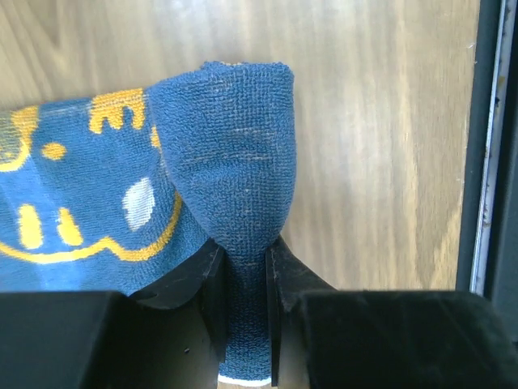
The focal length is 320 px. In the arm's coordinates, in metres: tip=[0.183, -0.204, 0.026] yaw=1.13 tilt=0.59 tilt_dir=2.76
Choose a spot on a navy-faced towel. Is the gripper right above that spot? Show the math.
Navy-faced towel: pixel (235, 162)
Going straight down, the gripper lands at: (248, 233)
Offset right in the picture ≈ -0.003 m
Offset up in the picture ≈ 0.039 m
Picture right, in the arm's axes = (cos(yaw), sin(yaw)) = (cos(1.13), sin(1.13)) = (0.427, 0.904)
Picture up, in the arm's axes = (-sin(yaw), cos(yaw)) = (-0.904, 0.427)
Move = offset right · picture right + offset up · picture up = -0.003 · (0.427, 0.904) + 0.039 · (-0.904, 0.427) = (-0.037, 0.014) m
Target = tip + move = (0.183, -0.204) + (-0.037, 0.014) = (0.146, -0.190) m
Length of the move = √((-0.037)² + 0.014²) = 0.040 m
Lined up (within 0.02 m)? 0.040 ≥ 0.02, so no
